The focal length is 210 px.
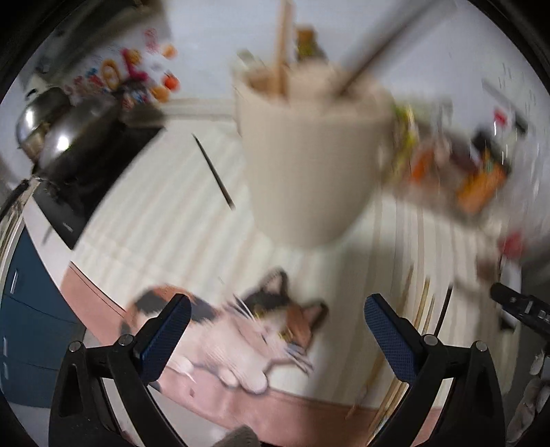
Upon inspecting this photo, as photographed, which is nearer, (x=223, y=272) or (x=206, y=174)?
(x=223, y=272)

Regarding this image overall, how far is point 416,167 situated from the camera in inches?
10.82

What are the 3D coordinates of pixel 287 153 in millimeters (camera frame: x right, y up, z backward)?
(7, 58, -146)

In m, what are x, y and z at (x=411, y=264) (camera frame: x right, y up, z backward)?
(0.205, -0.048, -0.272)

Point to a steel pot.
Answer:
[51,127]

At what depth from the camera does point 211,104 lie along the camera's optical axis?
1.426 ft

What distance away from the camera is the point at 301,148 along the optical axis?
0.14 meters

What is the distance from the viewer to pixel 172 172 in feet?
1.21

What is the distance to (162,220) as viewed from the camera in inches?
12.42

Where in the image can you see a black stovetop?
[86,172]

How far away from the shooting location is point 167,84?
405 mm

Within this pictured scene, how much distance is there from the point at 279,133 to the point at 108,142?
18.20 inches

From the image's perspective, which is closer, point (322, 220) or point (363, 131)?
point (363, 131)

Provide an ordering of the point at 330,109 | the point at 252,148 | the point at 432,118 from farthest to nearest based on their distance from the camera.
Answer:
the point at 432,118
the point at 252,148
the point at 330,109

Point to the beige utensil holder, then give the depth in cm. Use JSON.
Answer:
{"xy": [306, 162], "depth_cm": 14.8}

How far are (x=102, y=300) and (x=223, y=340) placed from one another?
22.3cm

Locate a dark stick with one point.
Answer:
(371, 58)

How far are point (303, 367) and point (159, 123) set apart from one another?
0.66 meters

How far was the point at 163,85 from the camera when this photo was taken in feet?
1.35

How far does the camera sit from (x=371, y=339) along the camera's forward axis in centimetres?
22.6

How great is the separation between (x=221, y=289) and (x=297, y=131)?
0.21 metres
